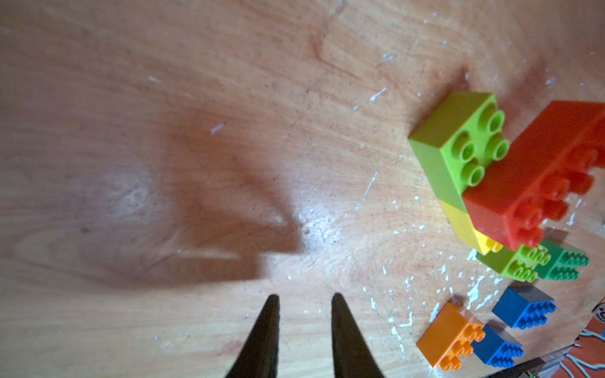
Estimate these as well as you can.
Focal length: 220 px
- What's the camera's distance to the point at <166, 319>?
A. 34 cm
B. 18 cm
C. 10 cm
- C.
- In this picture, how far from the camera is the point at <347, 203>?
A. 22 cm
B. 44 cm
C. 11 cm
D. 5 cm
- C.
- How far does the camera sit from the point at <268, 339>?
A. 17 cm
B. 7 cm
C. 5 cm
D. 11 cm
- B.
- Find the real distance, not the image one, between the point at <268, 339> and the point at <166, 319>.
A. 2 cm
B. 4 cm
C. 9 cm
D. 6 cm
- D.
- For this image, determine the depth of the point at <157, 74>.
A. 6 cm
B. 10 cm
- A.
